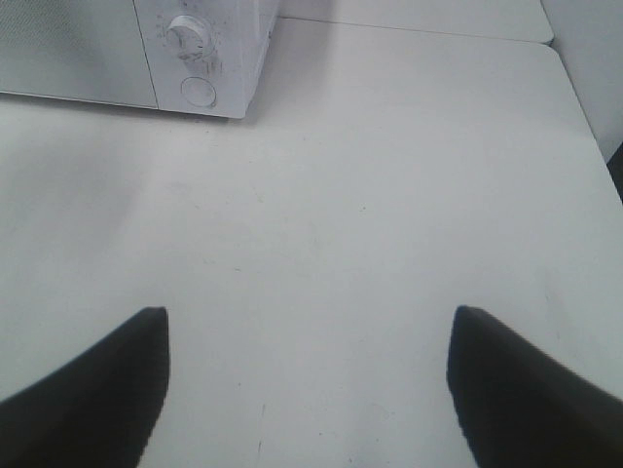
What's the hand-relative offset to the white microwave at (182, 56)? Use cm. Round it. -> left: 11 cm, up: 5 cm, forward: 37 cm
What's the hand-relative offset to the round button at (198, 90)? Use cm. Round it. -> left: 11 cm, up: 1 cm, forward: 41 cm
